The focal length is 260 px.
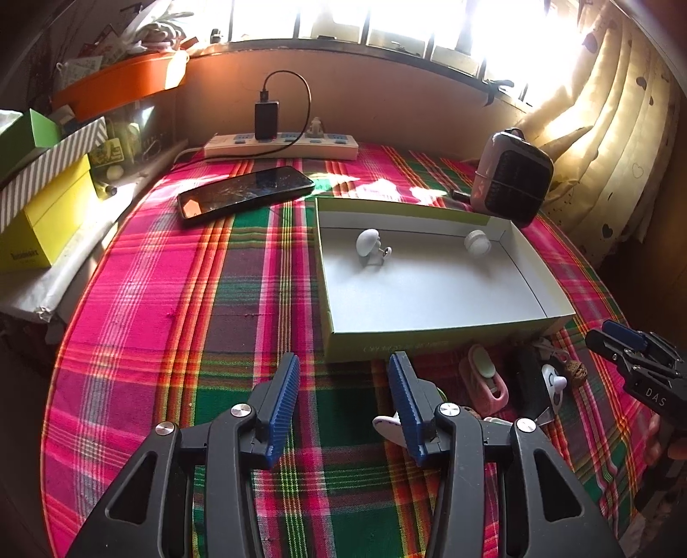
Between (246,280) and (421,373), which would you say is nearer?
(421,373)

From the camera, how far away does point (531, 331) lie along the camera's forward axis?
0.183 meters

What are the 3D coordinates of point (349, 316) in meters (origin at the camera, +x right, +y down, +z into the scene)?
(0.004, 0.018, 0.190)

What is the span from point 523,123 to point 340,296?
602mm

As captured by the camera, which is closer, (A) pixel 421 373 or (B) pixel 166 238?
(A) pixel 421 373

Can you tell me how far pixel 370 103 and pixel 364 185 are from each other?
0.281 metres

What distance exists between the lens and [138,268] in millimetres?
192

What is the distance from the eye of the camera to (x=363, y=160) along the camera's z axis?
0.411m

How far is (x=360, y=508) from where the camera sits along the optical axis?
0.107m

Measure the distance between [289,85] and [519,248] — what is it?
50.6 cm

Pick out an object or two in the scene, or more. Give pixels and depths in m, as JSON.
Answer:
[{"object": "small white mushroom-shaped knob", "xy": [369, 245], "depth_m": 0.218}, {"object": "small white-lidded jar", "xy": [476, 245], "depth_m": 0.249}, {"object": "plaid tablecloth", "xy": [241, 301], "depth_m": 0.187}]

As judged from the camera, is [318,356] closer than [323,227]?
Yes

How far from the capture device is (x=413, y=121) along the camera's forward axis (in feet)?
1.572

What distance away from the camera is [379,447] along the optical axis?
134 millimetres

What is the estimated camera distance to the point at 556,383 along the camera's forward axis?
14.6 centimetres

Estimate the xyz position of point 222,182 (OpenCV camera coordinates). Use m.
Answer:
(-0.150, -0.135, 0.283)

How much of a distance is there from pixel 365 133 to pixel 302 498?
60.1cm

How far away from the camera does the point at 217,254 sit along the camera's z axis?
0.708 ft
